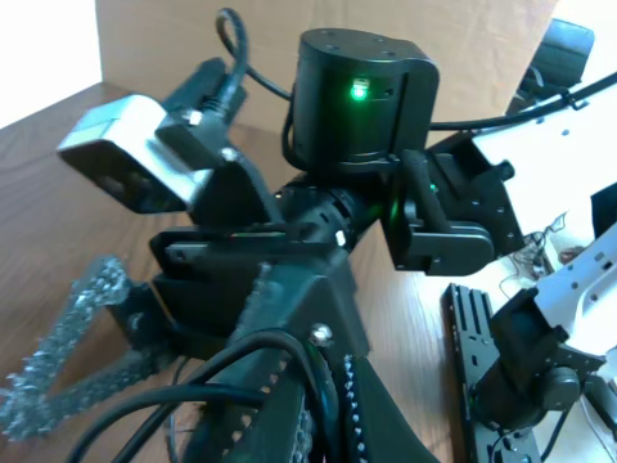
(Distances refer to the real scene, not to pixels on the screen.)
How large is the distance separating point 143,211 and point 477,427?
401 millimetres

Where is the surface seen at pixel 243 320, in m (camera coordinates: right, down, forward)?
(-0.020, 0.028, 0.133)

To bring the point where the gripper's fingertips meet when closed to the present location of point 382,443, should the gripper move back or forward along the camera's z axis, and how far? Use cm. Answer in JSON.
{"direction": "back", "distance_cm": 3.6}

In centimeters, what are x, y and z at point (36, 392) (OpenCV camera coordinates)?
(-10.8, 6.4, 17.1)

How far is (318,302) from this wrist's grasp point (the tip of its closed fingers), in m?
0.04

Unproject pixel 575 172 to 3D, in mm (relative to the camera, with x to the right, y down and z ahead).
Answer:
(154, -34, 231)

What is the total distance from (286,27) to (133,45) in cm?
31.8

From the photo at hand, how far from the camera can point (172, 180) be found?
0.513 ft

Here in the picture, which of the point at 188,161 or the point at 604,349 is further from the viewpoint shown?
the point at 604,349

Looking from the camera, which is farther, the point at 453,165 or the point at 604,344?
the point at 604,344

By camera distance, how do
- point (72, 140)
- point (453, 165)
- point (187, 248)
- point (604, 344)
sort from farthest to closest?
point (604, 344)
point (453, 165)
point (187, 248)
point (72, 140)

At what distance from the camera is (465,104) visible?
808mm

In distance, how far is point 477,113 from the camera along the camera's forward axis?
813 mm

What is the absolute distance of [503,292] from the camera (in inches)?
25.68

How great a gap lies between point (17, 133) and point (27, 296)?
0.37 metres

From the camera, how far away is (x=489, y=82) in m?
0.78

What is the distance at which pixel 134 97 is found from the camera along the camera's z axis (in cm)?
14.9

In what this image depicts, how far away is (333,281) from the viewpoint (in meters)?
0.14

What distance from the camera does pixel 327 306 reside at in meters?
0.14

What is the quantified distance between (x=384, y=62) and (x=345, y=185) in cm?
7.2

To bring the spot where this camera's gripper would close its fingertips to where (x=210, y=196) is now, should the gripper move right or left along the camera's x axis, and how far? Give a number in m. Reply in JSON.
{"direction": "left", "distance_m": 0.047}

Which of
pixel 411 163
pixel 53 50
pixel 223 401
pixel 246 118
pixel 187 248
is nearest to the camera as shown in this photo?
pixel 223 401

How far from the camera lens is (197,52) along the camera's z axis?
0.84 m

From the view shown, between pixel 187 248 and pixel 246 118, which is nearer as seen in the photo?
pixel 187 248

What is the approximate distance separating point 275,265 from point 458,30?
75.0 cm

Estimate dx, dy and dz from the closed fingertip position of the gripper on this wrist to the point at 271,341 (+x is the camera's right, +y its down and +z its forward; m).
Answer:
(-0.013, -0.007, 0.006)

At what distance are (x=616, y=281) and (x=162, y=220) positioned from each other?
1.752 ft
